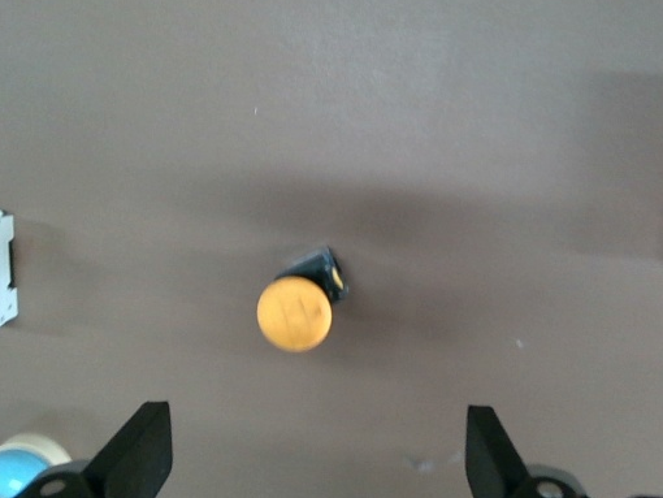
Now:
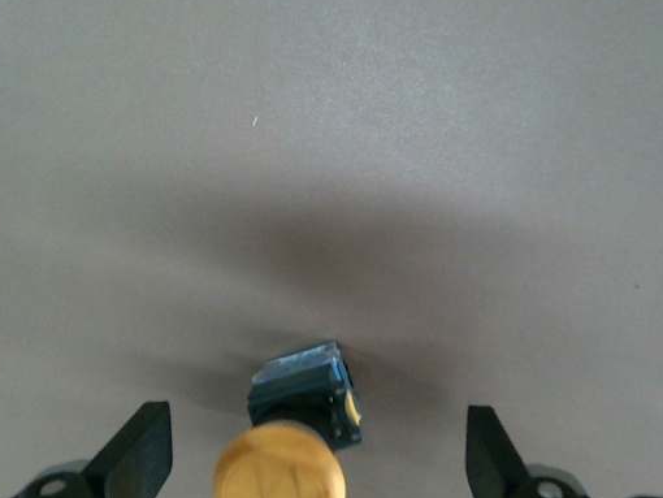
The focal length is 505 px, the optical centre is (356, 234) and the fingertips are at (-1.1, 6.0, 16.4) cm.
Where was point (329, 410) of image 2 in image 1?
[322, 279]
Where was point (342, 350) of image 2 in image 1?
[331, 249]
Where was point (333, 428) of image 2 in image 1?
[327, 290]
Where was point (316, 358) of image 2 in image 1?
[314, 254]
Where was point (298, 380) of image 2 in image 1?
[302, 265]
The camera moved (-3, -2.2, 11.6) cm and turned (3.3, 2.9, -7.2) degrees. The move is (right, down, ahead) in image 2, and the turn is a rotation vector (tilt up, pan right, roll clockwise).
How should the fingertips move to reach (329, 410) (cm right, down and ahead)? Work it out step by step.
In image 1: (322, 279)
Lens distortion: small
Corrected for the turn = (322, 279) rotated by (-3.3, -2.9, 7.2) degrees = (289, 302)
Parallax in y = 302 - 410 = -108 px
Pixels from centre = 302 - 234 = 68 px
Depth = (focal length · move down - pixels from centre · move ahead) / parallax = (505 · (-2.2) - 68 · 11.6) / (-108) = (-1111 - 788.8) / (-108) = -1899.8 / (-108) = 17.6 cm
Right of the camera = (x - centre x) · depth / focal length = (329 - 356) · 17.6 / 505 = -0.9 cm
Down from the camera = (y - centre y) · depth / focal length = (410 - 234) · 17.6 / 505 = 6.1 cm
From the fingertips = (right, down, depth) - fingertips = (-0.9, 6.1, 17.6) - (-1.1, 6.0, 16.4) = (0.2, 0.1, 1.2) cm
Would closing now pinch that exact spot? maybe
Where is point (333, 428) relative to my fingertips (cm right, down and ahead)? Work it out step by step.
In image 1: (327, 290)
Lens distortion: small
Corrected for the turn = (327, 290) rotated by (-3.3, -2.9, 7.2) degrees = (292, 314)
Parallax in y = 314 - 428 = -114 px
Pixels from centre = 314 - 234 = 80 px
Depth = (focal length · move down - pixels from centre · move ahead) / parallax = (505 · (-2.2) - 80 · 11.6) / (-114) = (-1111 - 928) / (-114) = -2039 / (-114) = 17.9 cm
Right of the camera = (x - centre x) · depth / focal length = (333 - 356) · 17.9 / 505 = -0.8 cm
Down from the camera = (y - centre y) · depth / focal length = (428 - 234) · 17.9 / 505 = 6.9 cm
From the fingertips = (right, down, depth) - fingertips = (-0.8, 6.9, 17.9) - (-1.1, 6.0, 16.4) = (0.3, 0.9, 1.5) cm
Would closing now pinch that exact spot? maybe
